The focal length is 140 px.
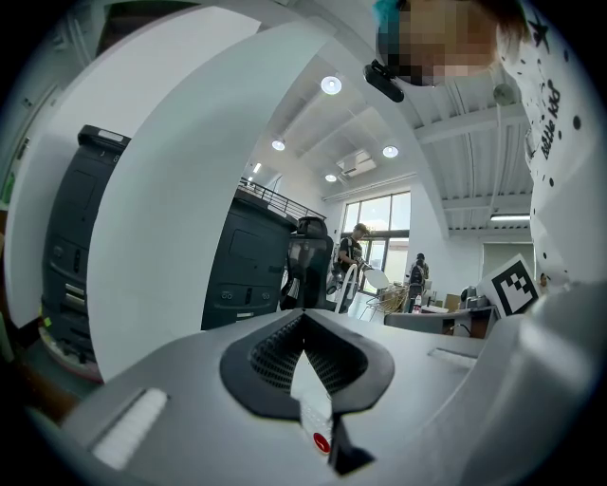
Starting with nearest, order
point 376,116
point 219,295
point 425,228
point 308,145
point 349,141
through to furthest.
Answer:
point 219,295 → point 376,116 → point 425,228 → point 349,141 → point 308,145

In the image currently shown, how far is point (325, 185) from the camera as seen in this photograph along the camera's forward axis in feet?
24.286

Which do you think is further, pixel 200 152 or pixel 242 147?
pixel 242 147

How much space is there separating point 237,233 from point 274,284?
1.215 ft

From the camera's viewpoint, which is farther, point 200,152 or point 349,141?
point 349,141

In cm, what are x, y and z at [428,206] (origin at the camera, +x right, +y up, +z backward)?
(416.1, 108.2, -382.4)

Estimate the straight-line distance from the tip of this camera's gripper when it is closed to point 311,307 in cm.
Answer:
101.4

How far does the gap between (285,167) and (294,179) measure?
690mm

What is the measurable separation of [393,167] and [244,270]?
6.243m

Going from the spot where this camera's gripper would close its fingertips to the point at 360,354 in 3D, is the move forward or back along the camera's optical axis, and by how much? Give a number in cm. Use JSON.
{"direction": "back", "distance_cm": 6.3}

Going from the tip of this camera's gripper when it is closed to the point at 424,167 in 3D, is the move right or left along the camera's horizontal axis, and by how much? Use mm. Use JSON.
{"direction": "right", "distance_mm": 1664}

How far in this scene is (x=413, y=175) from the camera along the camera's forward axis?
162.49 inches

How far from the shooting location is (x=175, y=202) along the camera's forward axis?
0.163 m

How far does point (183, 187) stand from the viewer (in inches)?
6.61

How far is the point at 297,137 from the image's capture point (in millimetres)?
5082

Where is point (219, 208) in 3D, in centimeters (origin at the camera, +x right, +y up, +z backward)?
(-13.0, 4.7, -20.1)

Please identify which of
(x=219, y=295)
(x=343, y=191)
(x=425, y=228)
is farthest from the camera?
(x=343, y=191)

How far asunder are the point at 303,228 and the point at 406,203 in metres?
5.406

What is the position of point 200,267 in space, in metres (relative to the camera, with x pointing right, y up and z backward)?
(-0.154, -0.043, -0.186)

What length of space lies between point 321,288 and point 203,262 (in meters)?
0.946

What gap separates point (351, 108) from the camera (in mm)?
3365

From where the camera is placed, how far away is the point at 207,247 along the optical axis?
19.2cm

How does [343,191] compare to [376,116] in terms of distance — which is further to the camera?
[343,191]

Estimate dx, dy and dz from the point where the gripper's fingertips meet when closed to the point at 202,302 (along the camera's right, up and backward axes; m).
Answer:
(-0.166, -0.046, -0.076)

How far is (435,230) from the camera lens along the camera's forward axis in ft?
11.631

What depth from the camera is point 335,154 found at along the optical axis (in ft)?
17.888

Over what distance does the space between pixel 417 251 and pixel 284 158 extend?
6455 millimetres
